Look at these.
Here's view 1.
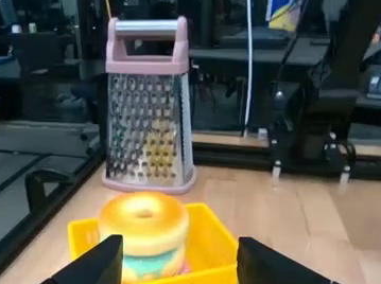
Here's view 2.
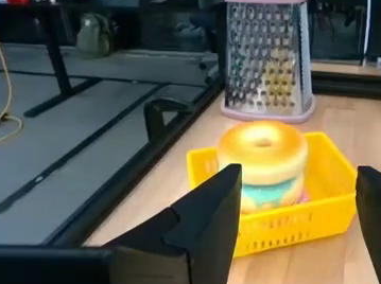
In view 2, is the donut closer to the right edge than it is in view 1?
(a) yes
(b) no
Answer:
(a)
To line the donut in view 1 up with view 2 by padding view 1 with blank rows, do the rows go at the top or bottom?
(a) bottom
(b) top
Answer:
(a)
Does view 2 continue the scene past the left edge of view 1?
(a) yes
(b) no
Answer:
(a)
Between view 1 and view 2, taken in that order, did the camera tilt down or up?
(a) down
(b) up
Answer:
(a)
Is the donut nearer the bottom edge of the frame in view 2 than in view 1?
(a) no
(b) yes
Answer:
(a)
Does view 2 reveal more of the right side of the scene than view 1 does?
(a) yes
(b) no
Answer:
(b)
